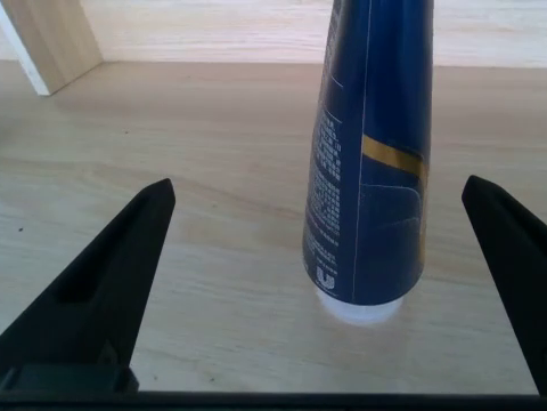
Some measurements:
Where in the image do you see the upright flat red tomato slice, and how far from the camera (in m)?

not in frame

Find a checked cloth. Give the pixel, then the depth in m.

no checked cloth visible

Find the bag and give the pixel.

not in frame

